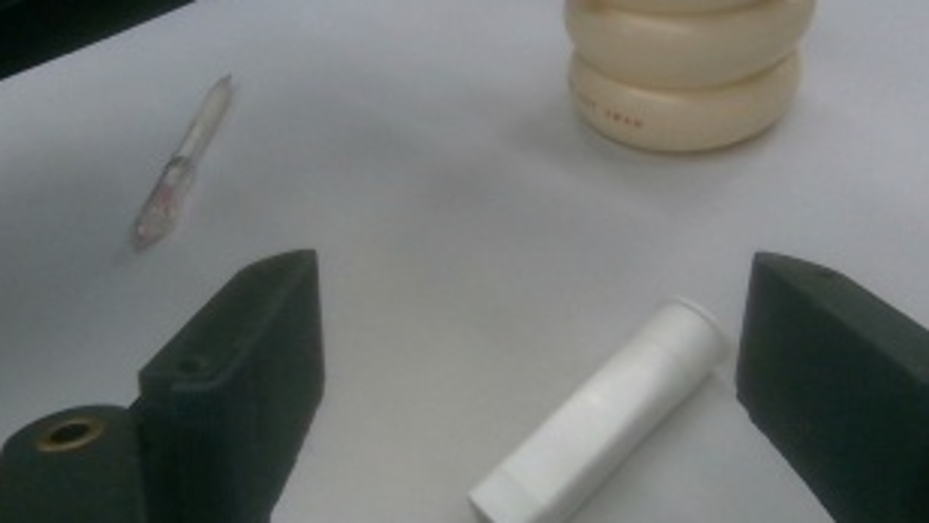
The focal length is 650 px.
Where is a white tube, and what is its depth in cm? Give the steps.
Pixel: (602, 428)
Edge pixels: (571, 398), (629, 456)
Size in pixels = √((629 − 571)² + (456 − 398)²) = 82 px
True size ≈ 2.2 cm
Distance = focal length × true size / size in pixels = 650 × 2.2 / 82 = 17.4 cm
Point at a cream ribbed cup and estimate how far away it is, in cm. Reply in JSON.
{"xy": [689, 13], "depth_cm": 23.9}
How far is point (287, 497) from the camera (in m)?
0.201
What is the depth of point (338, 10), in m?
0.451
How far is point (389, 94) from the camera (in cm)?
36.1
